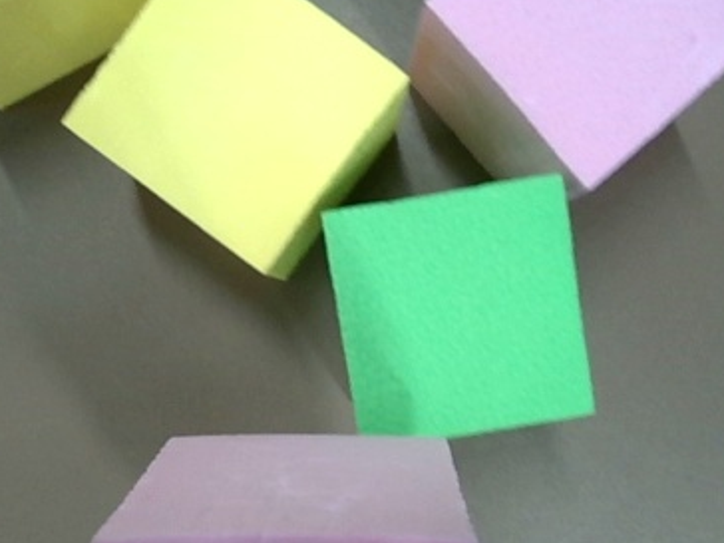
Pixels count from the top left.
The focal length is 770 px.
Camera-to-yellow cube at pixel (241, 104) range in centimetres? Round it. Digits only.

19

Measure how far the green block at pixel (456, 285) and the yellow cube at pixel (241, 104) are from each other. Measure in centimetres. Round it. Digits only.

7

Does the green block fit in 10 centimeters of space side to side? Yes or no?

yes

